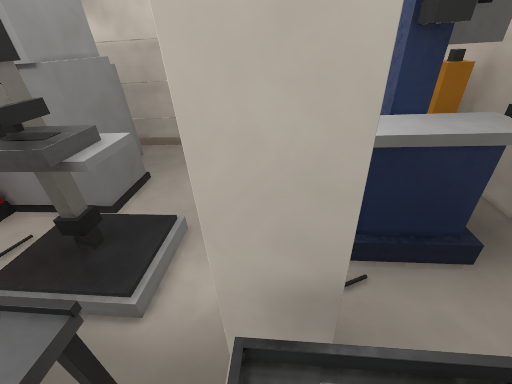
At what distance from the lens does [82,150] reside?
116.4 centimetres

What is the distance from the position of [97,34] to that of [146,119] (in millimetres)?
1220

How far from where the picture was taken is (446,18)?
1242mm

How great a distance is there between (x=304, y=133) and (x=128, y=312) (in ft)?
5.149

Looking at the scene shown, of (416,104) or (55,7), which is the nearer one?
(416,104)

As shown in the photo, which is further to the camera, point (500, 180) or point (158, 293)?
point (500, 180)

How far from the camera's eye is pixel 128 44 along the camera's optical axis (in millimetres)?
3376

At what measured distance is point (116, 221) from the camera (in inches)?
80.42

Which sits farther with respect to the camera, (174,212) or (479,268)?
(174,212)

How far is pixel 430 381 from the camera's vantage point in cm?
43.9

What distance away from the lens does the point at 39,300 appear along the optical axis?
71.4cm

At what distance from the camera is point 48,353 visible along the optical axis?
63.3 centimetres

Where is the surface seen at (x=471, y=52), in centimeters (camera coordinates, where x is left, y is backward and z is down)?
(-220.0, -249.6, -142.4)

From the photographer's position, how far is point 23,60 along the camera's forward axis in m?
1.741

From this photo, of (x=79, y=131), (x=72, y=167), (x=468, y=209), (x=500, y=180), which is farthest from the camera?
(x=500, y=180)

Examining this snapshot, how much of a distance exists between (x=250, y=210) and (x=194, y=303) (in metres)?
1.255

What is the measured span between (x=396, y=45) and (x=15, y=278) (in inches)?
114.19

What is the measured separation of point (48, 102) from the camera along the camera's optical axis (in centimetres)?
193.1

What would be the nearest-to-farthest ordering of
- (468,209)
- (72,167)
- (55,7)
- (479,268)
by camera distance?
(72,167) < (468,209) < (479,268) < (55,7)

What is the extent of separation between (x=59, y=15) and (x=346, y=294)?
302.1cm

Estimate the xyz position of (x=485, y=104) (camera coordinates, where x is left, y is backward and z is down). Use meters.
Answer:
(-2.178, -2.320, -0.830)

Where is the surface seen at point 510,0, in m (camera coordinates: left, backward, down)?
(-1.530, -1.470, -1.151)

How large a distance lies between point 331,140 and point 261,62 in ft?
0.604
